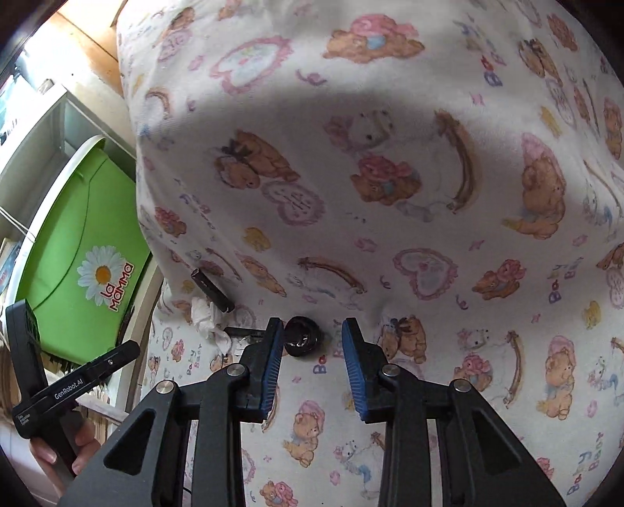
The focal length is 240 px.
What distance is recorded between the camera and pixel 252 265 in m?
0.15

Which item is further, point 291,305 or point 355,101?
point 291,305

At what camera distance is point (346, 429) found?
4.67 inches

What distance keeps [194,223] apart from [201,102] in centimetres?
8.7

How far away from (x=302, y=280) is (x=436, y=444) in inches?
4.85

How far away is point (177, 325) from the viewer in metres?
0.28

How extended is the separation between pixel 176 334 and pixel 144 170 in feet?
0.77

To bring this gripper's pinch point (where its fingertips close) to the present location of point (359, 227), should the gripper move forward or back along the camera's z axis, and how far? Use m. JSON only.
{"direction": "back", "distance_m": 0.028}

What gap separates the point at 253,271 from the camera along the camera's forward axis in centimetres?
16.3

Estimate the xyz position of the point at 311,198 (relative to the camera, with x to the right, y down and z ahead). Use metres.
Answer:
(0.000, -0.025, 0.093)

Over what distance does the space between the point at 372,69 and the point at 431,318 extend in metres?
0.12

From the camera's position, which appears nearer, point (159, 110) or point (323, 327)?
point (159, 110)

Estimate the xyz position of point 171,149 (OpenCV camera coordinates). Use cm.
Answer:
(-6.4, -5.2, 8.7)

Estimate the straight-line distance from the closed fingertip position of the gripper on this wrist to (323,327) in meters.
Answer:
0.04

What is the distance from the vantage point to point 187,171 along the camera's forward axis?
97 mm

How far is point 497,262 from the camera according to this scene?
87mm

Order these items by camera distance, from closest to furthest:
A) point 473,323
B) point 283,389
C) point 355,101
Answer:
point 355,101 → point 473,323 → point 283,389

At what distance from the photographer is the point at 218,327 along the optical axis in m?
0.21

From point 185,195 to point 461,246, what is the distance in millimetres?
140

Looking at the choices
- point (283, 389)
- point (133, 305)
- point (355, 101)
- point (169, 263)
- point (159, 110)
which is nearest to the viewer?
point (355, 101)

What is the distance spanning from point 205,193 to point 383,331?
124mm

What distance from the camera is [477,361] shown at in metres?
0.10

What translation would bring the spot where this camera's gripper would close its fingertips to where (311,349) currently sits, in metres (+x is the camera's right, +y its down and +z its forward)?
(-0.001, 0.021, 0.023)

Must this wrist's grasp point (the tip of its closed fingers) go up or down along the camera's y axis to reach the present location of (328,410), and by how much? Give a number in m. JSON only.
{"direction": "down", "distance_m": 0.058}

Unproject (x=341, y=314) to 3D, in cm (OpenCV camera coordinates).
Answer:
(1.9, 3.3, 15.0)

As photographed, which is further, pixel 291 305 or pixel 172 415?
pixel 291 305

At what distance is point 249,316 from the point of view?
0.20m
